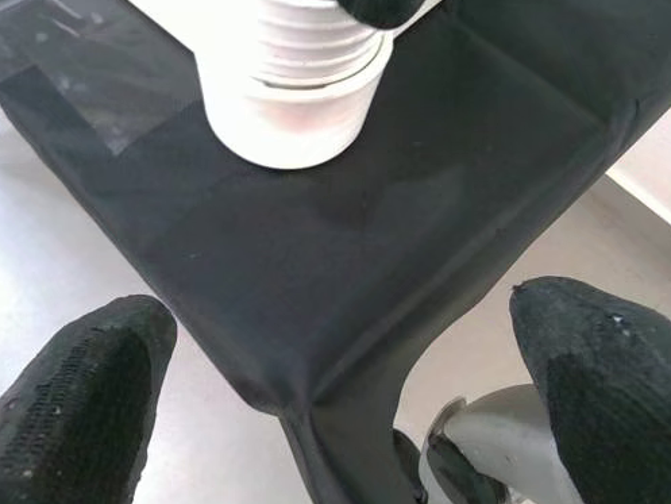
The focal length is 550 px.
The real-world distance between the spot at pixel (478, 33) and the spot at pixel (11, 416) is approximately 27.8 cm.
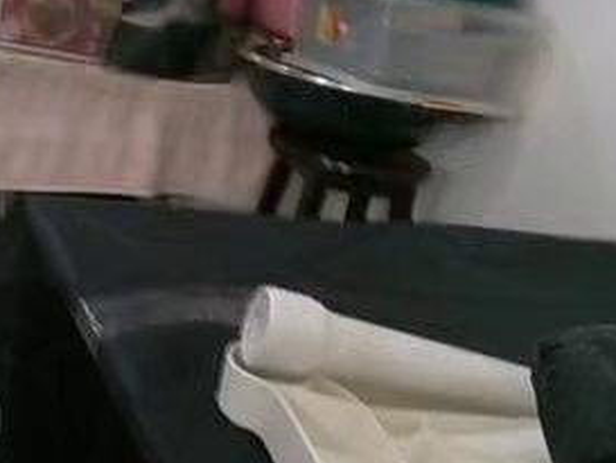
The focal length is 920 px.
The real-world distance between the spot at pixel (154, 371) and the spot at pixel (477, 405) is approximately 20.7 cm.
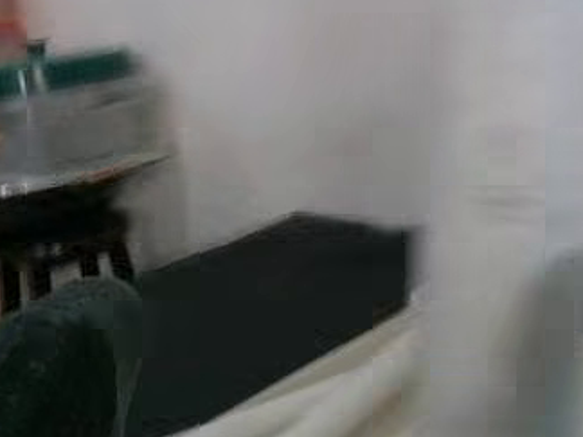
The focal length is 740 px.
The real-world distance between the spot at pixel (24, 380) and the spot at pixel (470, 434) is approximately 6.3 cm.
